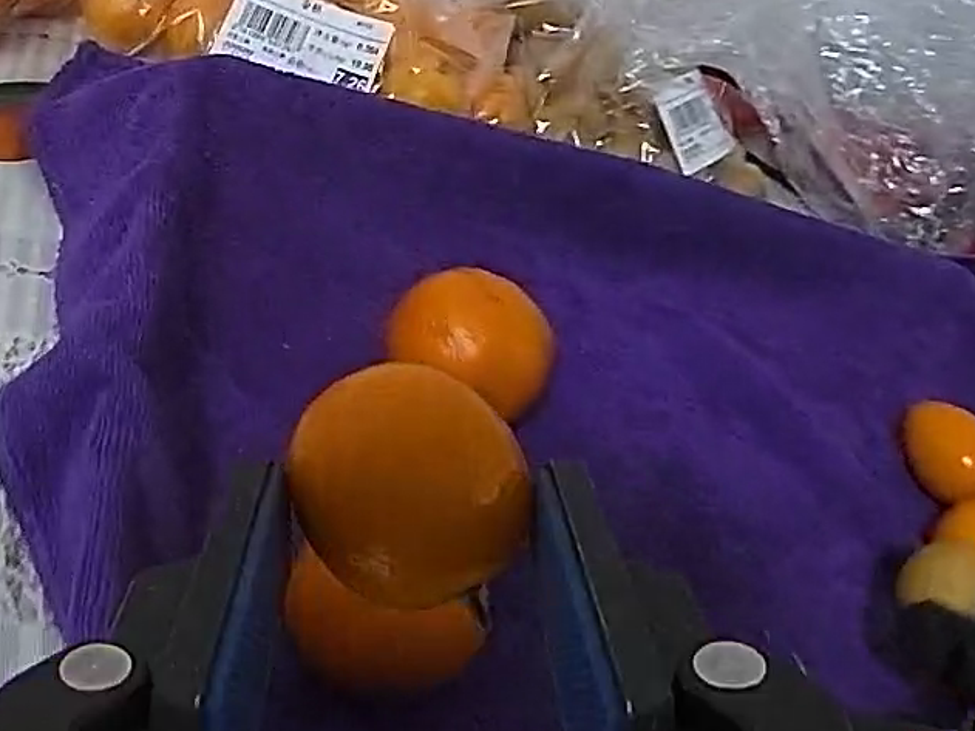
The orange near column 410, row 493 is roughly 1.1 in across.
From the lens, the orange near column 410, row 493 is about 4.4 in away.
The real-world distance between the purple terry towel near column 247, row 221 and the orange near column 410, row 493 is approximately 6.4 in.
